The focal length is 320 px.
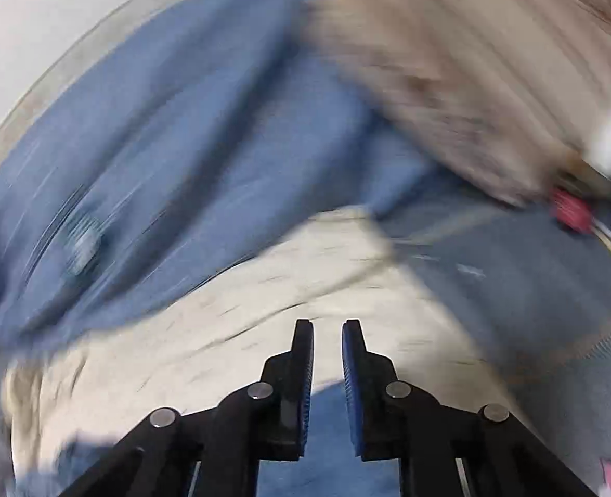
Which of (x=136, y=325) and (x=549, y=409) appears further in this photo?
(x=136, y=325)

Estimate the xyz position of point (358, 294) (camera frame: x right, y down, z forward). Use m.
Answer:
(0.052, 0.046, 0.313)

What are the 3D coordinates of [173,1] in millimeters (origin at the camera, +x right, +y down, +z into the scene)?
(-313, -564, 528)

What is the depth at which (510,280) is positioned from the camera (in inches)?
9.68

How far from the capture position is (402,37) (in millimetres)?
226

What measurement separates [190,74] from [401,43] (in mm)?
318

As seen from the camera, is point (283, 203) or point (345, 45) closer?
point (345, 45)

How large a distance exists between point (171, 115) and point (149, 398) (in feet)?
1.29

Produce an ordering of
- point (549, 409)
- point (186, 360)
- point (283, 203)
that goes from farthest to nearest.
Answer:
point (283, 203) → point (186, 360) → point (549, 409)

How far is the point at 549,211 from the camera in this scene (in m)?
0.28

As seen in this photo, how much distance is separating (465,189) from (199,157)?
0.37 meters

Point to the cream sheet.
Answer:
(264, 313)

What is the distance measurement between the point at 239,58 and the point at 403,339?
41.0cm

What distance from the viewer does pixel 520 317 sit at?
8.50 inches

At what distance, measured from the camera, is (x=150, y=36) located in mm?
395

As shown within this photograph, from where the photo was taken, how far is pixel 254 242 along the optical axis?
0.43m

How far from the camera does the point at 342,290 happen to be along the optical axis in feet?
1.06

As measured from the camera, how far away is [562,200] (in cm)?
24.1
